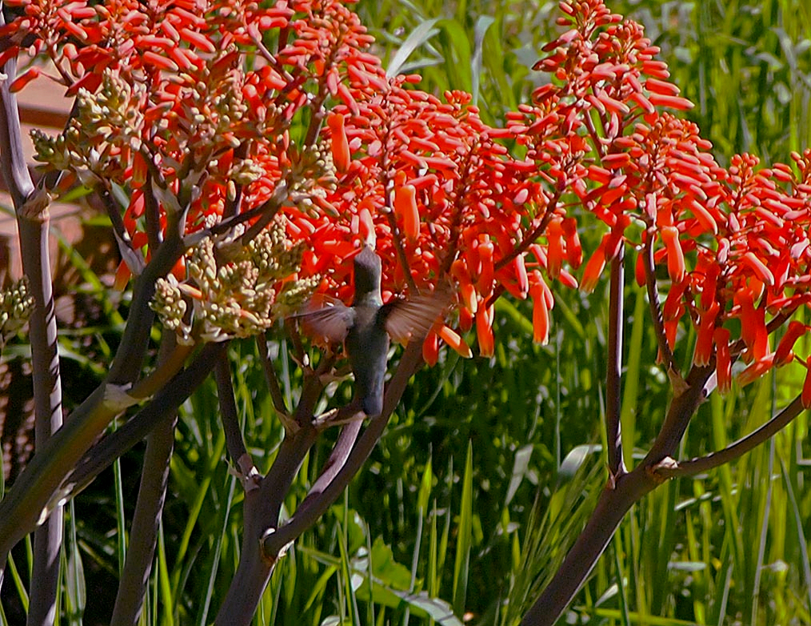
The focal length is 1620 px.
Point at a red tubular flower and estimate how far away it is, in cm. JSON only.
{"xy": [539, 310], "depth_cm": 93.9}
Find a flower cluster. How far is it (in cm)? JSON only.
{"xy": [233, 287], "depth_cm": 73.3}
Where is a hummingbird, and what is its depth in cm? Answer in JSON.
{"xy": [372, 327], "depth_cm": 92.0}
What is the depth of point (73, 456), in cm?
77.5
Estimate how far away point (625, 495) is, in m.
0.96
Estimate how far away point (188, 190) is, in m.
0.78
